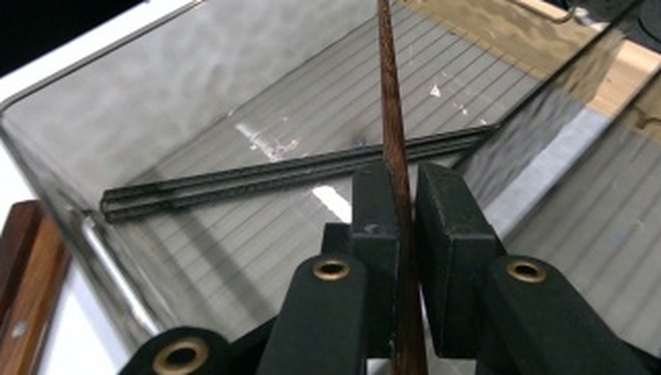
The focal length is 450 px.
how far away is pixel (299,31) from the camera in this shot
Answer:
274 mm
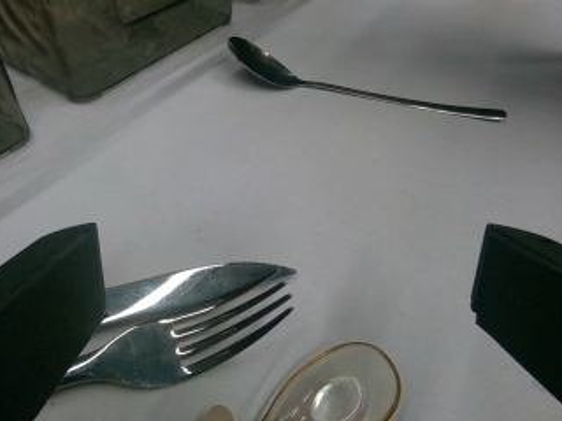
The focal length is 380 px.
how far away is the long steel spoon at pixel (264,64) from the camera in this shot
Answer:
236 mm
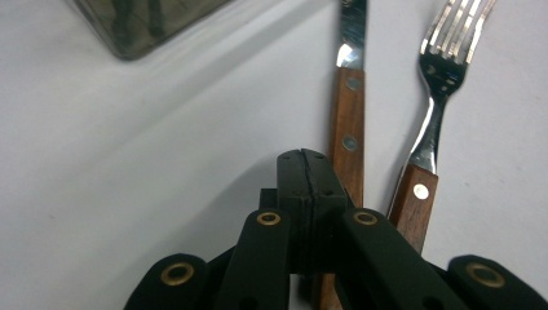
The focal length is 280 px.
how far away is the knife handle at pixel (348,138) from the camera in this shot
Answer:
119 mm
